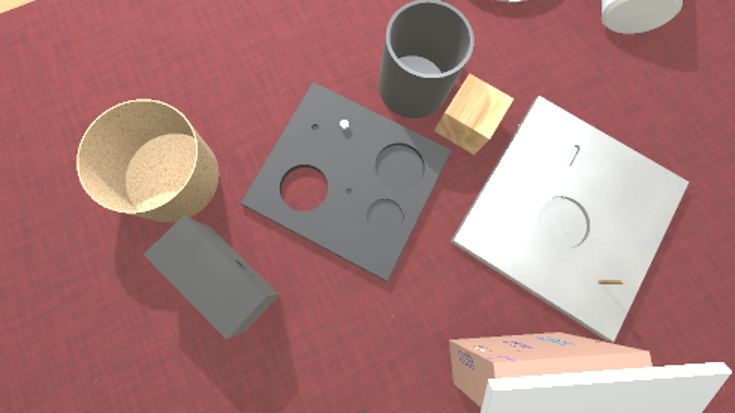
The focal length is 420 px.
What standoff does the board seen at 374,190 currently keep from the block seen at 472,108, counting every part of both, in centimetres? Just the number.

1.3

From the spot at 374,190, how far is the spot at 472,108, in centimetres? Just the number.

12.8

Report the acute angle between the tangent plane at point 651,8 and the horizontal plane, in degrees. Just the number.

90

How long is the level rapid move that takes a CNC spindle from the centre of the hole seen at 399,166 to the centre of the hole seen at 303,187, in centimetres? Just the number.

10.4

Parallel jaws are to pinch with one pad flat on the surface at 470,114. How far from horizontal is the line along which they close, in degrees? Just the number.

90

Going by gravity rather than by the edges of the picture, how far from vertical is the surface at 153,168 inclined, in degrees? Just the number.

90

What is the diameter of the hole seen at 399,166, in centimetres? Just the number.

5.3

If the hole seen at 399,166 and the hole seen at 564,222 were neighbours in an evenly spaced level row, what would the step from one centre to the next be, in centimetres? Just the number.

17.8

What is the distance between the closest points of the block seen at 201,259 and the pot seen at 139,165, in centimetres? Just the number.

1.7

